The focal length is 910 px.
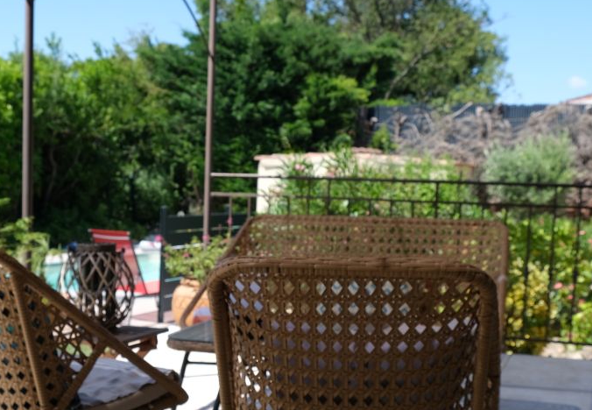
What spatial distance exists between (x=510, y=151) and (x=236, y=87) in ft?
27.9

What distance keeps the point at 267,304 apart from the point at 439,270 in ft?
1.04

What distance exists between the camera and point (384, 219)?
386 cm

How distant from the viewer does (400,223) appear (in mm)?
3825

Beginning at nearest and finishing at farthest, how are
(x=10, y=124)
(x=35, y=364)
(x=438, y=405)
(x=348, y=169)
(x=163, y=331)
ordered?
(x=438, y=405), (x=35, y=364), (x=163, y=331), (x=348, y=169), (x=10, y=124)

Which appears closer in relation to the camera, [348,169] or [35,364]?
[35,364]

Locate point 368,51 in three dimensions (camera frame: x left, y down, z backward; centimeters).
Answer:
(-174, -375, -2289)

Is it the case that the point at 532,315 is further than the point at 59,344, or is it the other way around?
the point at 532,315

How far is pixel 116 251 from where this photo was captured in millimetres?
3520

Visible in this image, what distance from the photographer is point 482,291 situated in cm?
161

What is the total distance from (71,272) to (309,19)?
22.6 metres

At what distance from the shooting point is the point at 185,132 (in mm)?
21812

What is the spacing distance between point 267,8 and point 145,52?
6113 millimetres

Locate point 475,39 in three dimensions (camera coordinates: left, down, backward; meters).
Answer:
(-5.35, -4.92, -28.35)

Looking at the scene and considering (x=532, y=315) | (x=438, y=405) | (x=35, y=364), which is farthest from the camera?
(x=532, y=315)

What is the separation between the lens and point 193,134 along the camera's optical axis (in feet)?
70.4

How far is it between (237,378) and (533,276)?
556 cm

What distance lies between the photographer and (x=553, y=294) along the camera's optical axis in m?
7.45

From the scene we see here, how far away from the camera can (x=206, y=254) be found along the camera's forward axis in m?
6.64

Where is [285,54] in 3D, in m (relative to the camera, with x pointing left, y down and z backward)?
(0.26, -3.49, -21.53)

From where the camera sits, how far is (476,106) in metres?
16.5

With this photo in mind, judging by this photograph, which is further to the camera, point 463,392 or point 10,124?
point 10,124

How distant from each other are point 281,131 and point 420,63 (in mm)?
7896
